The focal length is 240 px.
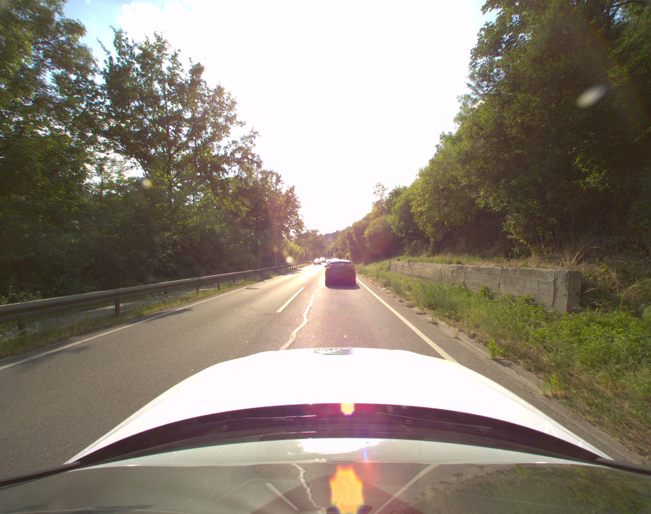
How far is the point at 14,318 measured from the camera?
4.46 meters

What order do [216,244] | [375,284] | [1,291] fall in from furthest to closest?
[216,244] → [375,284] → [1,291]

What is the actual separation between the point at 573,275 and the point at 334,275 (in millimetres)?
9468

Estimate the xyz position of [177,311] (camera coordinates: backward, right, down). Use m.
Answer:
(-7.31, -4.57, 1.66)

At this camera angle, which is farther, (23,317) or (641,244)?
(641,244)

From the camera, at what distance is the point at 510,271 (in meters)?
6.45

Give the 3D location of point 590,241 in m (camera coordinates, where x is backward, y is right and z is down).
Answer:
(-6.14, 6.57, -0.36)

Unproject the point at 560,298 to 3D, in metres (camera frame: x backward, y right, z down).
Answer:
(-5.17, 4.91, 0.90)

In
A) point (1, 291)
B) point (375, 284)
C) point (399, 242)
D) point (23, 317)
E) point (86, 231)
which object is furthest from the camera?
point (399, 242)

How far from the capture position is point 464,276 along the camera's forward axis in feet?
28.3

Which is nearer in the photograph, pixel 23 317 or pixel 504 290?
pixel 23 317

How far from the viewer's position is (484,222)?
36.7ft

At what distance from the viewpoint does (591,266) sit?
205 inches

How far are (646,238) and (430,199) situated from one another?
11.8 meters

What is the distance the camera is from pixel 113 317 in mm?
6770

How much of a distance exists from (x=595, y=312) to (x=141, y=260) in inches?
613

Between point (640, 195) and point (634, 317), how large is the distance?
9.84 feet

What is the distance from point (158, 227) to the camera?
11.9 meters

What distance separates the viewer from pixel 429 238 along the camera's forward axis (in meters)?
17.5

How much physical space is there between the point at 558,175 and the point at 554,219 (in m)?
1.29

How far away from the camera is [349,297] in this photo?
9.47 meters

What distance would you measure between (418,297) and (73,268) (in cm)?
1307

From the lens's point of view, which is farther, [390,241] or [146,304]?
[390,241]
